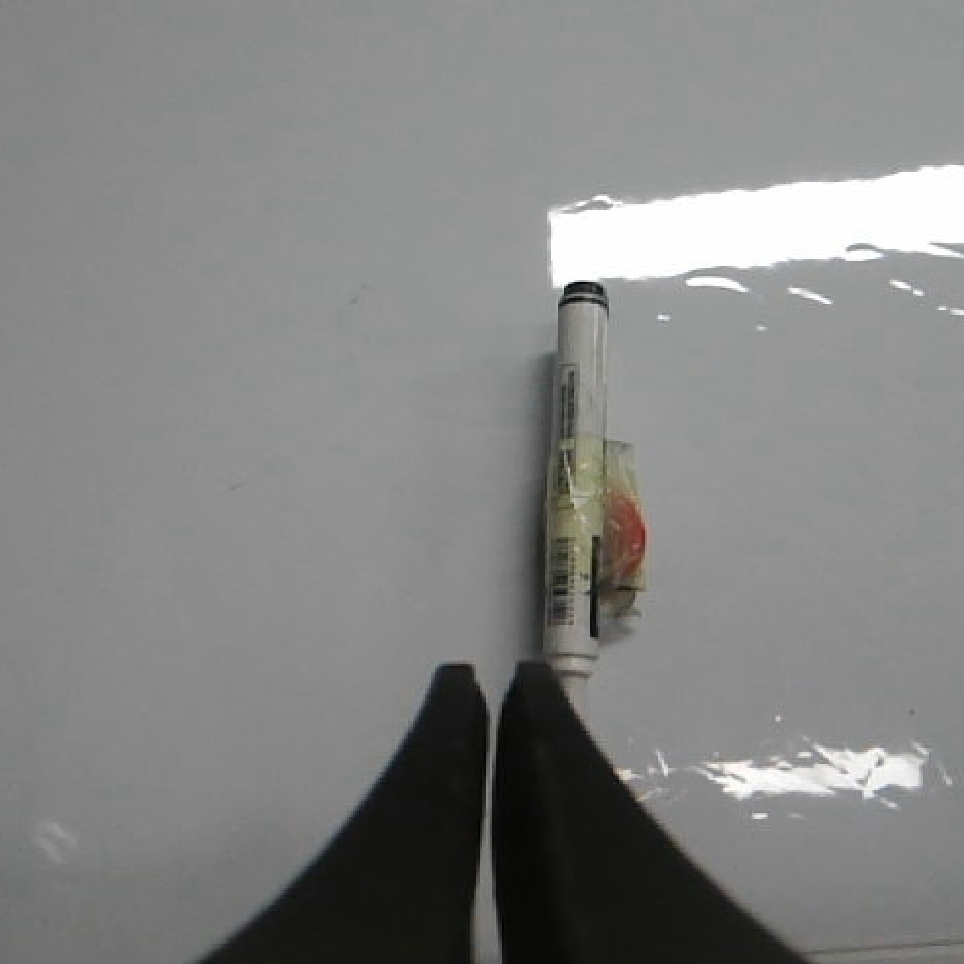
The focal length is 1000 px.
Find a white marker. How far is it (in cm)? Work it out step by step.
Position in the image: (576, 474)
Endpoints: (548, 497), (601, 498)
Size in the image = √((601 - 548)² + (498 - 497)²) = 53 px
Physical size ≈ 1.5 cm
Distance = focal length × physical size / size in the image = 1000 × 1.5 / 53 = 28.3 cm
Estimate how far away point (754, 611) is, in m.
0.294
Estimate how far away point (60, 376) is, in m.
0.313
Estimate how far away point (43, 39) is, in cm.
35.3
